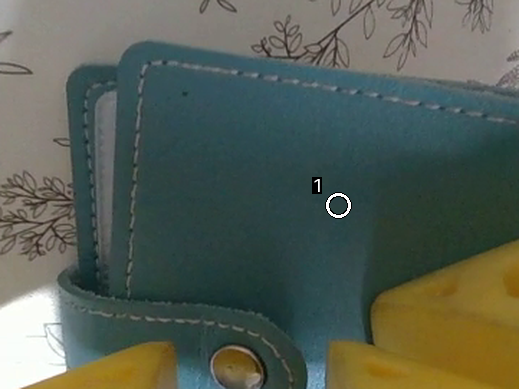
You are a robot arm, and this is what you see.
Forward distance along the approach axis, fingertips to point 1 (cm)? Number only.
0.6
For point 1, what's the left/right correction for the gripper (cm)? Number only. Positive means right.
1.3
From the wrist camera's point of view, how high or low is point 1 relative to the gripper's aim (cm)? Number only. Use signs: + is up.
2.8
